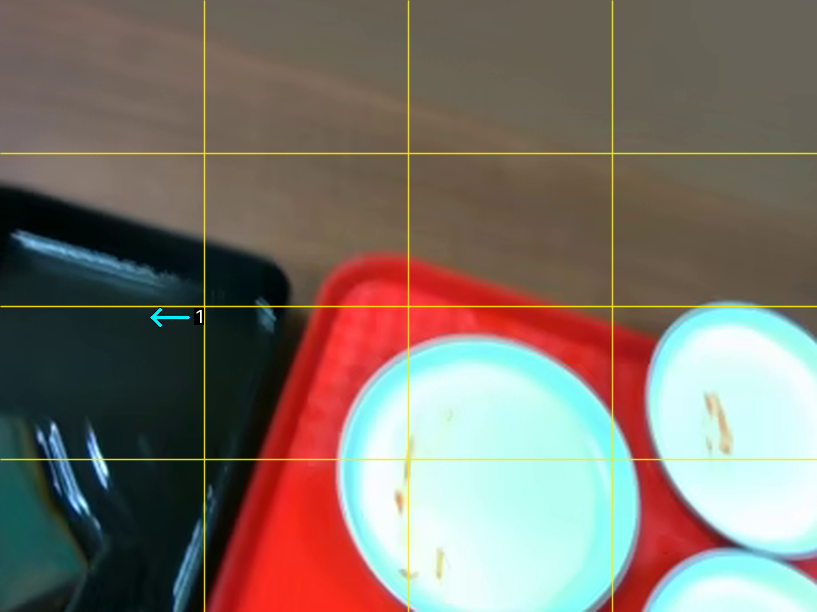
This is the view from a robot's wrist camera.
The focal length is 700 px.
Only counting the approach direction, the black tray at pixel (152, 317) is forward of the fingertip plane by 30 cm.
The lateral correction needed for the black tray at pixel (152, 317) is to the left.
